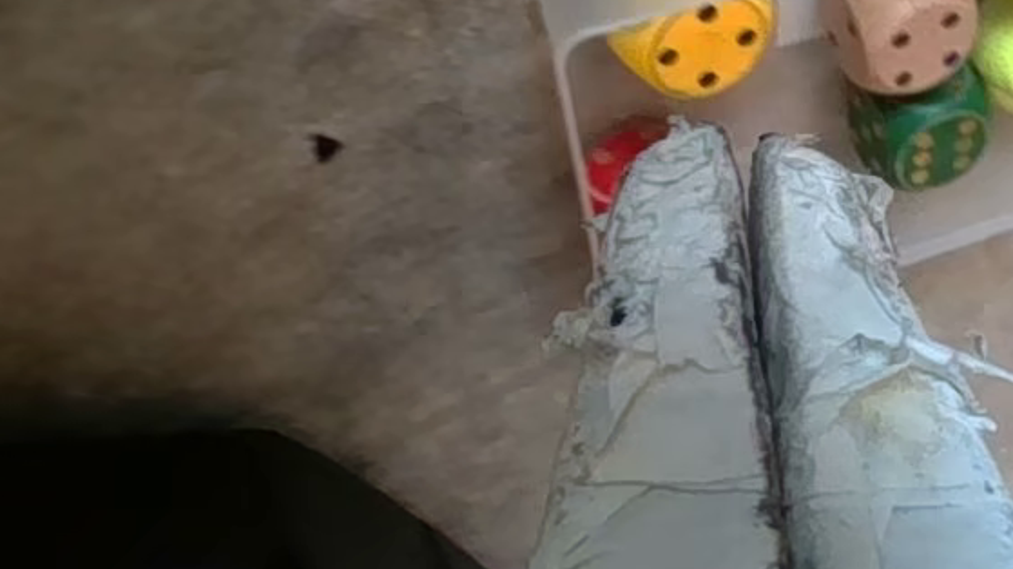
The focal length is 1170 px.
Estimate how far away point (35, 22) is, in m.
0.401
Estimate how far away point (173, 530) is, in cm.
50.1
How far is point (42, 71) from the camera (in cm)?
41.3
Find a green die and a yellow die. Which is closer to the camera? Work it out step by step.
Green die: at (921, 136), depth ~ 50.9 cm
Yellow die: at (687, 49), depth ~ 42.8 cm
Comparison: 42.8 < 50.9
Closer: yellow die
